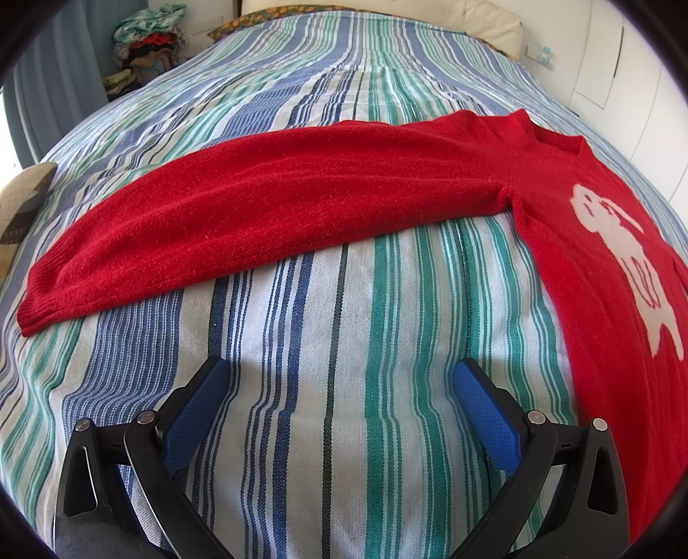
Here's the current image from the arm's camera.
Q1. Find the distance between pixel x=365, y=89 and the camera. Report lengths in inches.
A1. Looks like 10.7 in.

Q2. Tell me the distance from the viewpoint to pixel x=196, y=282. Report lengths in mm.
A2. I'd say 104 mm.

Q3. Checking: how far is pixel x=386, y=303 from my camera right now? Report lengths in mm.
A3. Approximately 99 mm.

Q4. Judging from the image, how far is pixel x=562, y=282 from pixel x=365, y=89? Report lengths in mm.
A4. About 311 mm, straight-line.

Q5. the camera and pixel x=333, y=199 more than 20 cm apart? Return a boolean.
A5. False

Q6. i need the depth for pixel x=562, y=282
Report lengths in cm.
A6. Its depth is about 10.4 cm.

